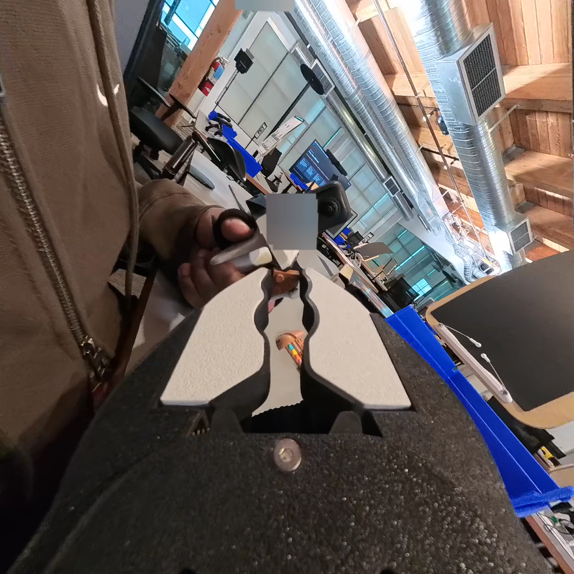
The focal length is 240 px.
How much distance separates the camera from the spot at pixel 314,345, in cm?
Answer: approx. 8.0 centimetres
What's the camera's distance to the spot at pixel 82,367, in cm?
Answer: approx. 14.4 centimetres
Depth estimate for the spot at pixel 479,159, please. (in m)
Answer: approx. 2.943 metres
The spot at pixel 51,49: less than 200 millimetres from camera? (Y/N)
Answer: Y
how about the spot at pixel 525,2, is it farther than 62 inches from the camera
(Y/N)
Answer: Y
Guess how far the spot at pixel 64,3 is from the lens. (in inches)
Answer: approx. 4.2 inches
